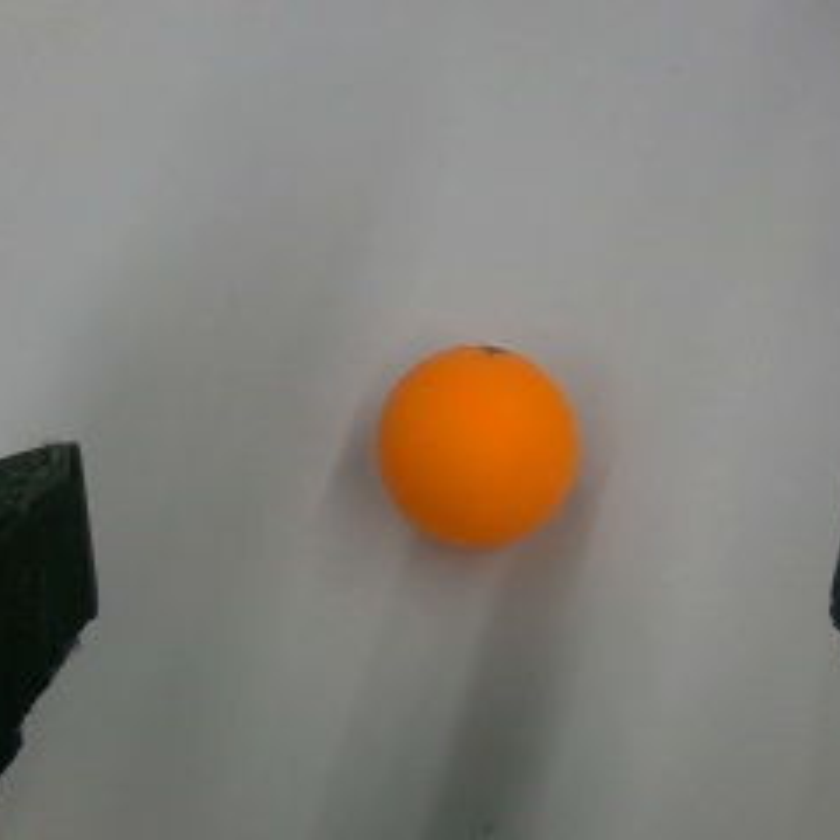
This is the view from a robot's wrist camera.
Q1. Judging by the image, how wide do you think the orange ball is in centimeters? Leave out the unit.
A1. 3.8

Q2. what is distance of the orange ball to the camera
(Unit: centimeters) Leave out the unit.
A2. 14.2

